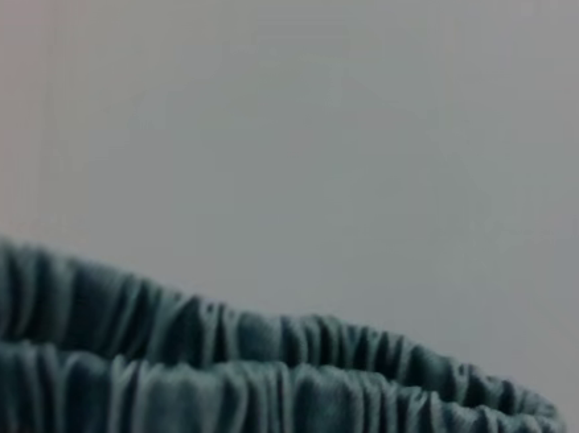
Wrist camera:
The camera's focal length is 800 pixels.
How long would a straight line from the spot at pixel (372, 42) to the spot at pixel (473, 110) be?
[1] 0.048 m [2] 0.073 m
2
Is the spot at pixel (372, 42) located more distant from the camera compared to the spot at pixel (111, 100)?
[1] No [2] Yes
1
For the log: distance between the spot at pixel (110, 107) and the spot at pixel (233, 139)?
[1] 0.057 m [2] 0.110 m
2
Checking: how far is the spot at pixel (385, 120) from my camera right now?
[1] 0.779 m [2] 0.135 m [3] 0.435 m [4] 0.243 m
3
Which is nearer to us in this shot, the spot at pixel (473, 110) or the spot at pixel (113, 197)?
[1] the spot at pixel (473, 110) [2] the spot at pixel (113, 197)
1
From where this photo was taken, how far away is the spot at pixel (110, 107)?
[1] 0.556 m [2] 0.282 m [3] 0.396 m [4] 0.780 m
1
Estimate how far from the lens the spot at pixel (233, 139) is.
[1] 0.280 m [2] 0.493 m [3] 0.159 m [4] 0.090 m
2
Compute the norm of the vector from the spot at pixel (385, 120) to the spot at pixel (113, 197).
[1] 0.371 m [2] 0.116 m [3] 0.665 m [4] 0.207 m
4
